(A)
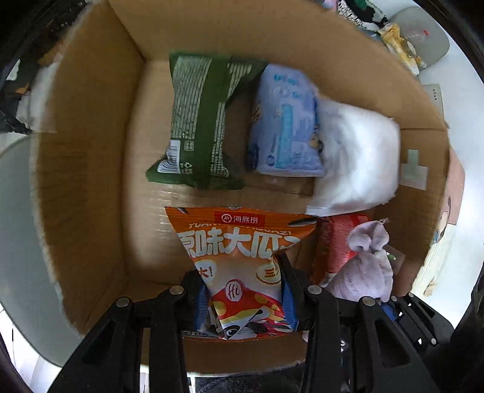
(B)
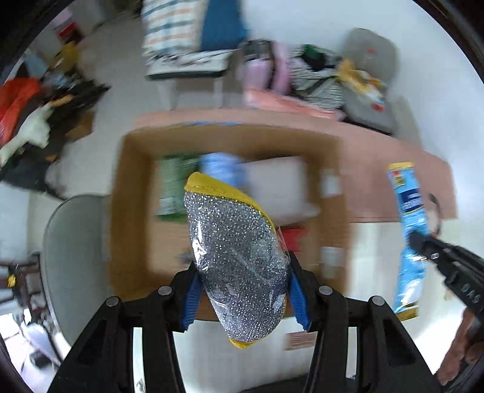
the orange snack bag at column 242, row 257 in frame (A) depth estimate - 8.1 cm
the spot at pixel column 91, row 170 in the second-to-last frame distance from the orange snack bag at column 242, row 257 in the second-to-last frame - 11.9 cm
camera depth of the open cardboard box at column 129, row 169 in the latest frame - 24.9 cm
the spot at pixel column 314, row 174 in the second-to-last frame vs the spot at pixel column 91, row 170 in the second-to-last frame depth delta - 5.7 cm
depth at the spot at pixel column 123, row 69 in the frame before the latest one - 9.4 cm
